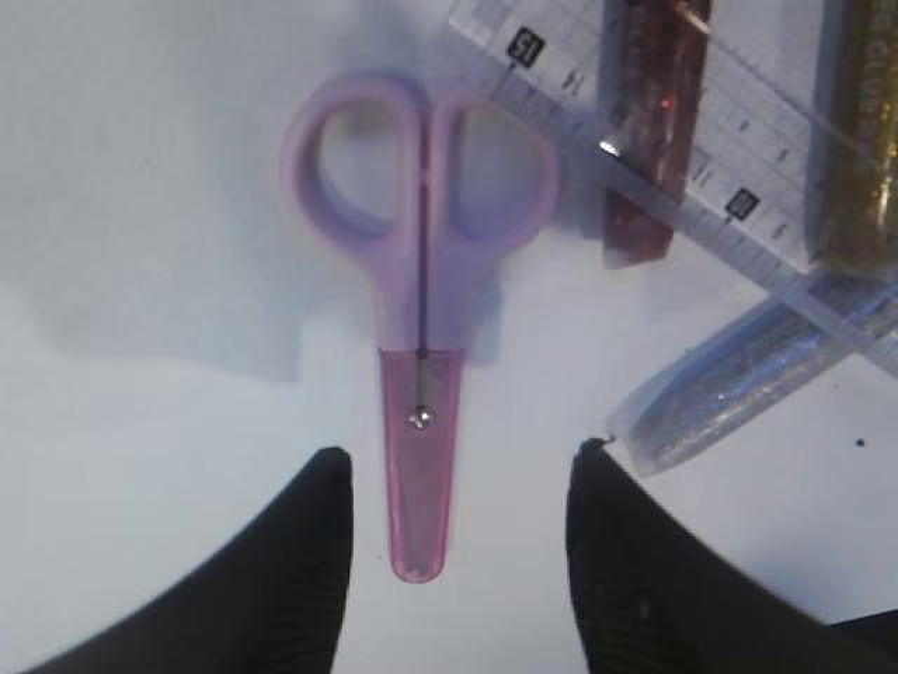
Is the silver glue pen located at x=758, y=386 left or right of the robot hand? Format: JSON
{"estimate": "right"}
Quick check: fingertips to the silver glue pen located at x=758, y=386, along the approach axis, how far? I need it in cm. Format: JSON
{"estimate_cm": 3.5}
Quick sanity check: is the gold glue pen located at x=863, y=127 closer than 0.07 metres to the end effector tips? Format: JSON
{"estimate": false}
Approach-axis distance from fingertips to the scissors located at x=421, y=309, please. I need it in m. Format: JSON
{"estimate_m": 0.034}
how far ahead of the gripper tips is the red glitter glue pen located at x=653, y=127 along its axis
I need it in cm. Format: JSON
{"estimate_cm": 2.5}
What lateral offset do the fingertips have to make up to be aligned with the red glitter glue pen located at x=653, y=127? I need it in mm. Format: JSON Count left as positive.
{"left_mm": -33}
